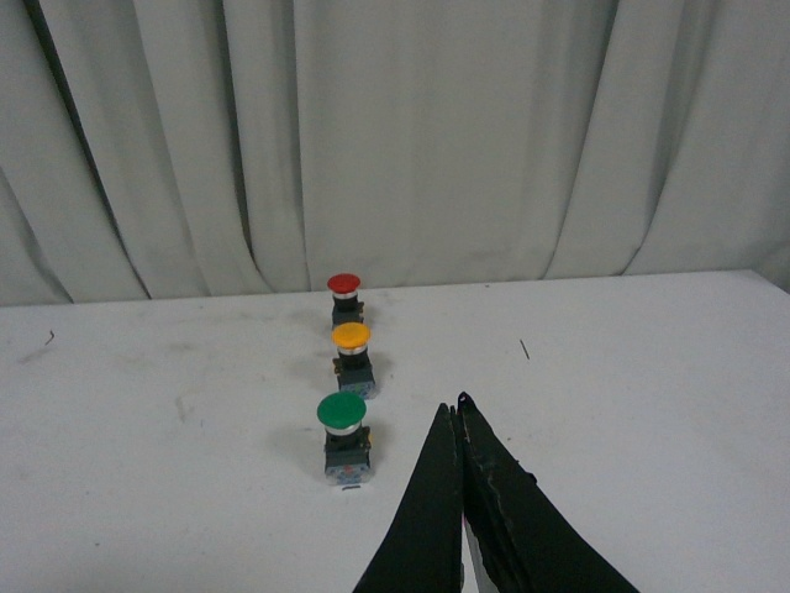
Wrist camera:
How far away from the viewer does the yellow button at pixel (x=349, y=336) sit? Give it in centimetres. approximately 46.8 centimetres
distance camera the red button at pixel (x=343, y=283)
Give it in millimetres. approximately 565 millimetres
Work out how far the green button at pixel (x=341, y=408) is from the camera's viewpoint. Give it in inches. approximately 15.0 inches
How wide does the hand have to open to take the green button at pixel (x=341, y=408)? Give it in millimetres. approximately 36 millimetres
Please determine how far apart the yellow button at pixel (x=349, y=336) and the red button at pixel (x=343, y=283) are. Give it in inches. approximately 4.4 inches
